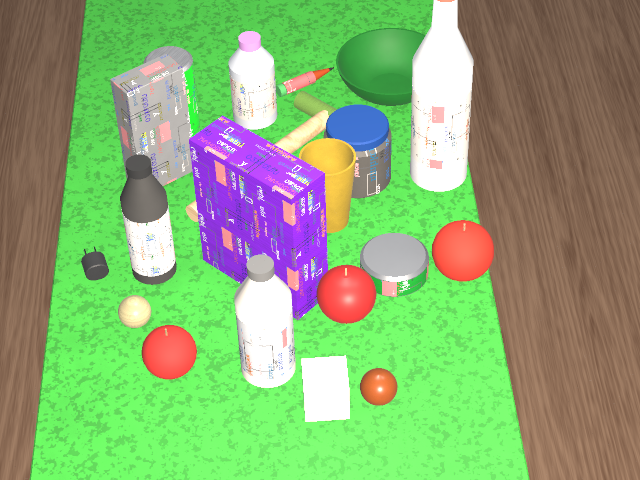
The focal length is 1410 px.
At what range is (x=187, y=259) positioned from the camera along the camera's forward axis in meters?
1.788

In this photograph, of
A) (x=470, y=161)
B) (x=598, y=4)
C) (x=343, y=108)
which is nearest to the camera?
(x=343, y=108)

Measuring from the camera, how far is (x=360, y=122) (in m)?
1.822

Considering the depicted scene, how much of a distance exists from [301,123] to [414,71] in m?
0.263

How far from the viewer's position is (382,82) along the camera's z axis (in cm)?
203.0

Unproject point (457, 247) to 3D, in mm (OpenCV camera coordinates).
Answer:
(166, 9, 1699)

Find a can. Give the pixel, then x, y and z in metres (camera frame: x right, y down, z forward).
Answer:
(395, 263), at (0.092, 0.029, 1.723)

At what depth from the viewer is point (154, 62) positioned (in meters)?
1.798

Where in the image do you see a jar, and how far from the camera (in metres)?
(366, 145), 1.796 metres

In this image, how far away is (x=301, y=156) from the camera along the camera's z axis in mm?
1761

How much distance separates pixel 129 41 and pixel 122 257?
463 millimetres

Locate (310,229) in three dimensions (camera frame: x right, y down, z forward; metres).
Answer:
(-0.011, -0.012, 1.630)

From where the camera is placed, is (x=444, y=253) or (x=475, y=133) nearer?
(x=444, y=253)

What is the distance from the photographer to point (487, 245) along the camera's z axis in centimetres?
170.9

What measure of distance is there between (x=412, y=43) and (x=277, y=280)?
61.7 cm

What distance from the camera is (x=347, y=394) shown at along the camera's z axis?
156.6 cm

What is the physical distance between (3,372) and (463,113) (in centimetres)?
130.8

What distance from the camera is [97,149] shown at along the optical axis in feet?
6.386

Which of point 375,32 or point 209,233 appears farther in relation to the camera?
point 375,32
